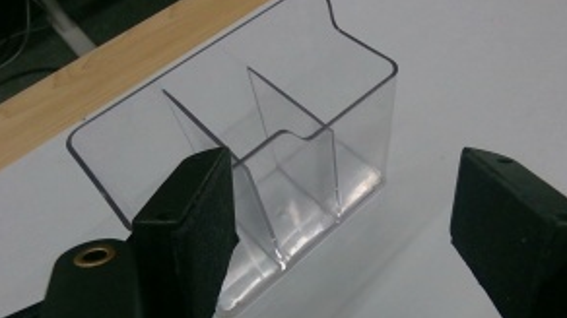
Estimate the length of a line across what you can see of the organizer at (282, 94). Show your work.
Real size ≈ 11.8 cm
Opposite edges: (189, 57), (329, 230)
Apparent size = sqrt((329 - 189)^2 + (230 - 57)^2) = 223 px
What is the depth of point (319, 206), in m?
0.219
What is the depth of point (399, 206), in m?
0.249
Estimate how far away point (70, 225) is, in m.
0.264
